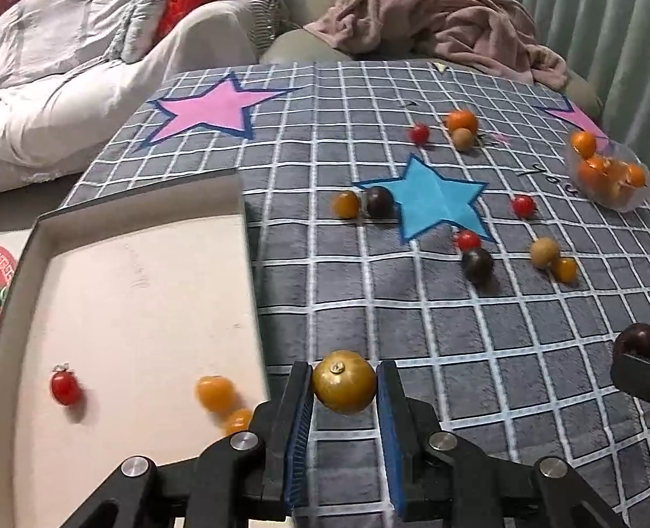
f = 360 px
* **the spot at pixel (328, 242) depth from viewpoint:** 28.1 cm.
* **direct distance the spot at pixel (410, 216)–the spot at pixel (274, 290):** 13.2 cm.
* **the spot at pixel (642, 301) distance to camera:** 23.6 cm.
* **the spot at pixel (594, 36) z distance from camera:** 73.8 cm.
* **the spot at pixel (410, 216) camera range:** 29.9 cm.
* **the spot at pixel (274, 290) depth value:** 25.0 cm.
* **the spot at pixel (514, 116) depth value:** 45.4 cm.
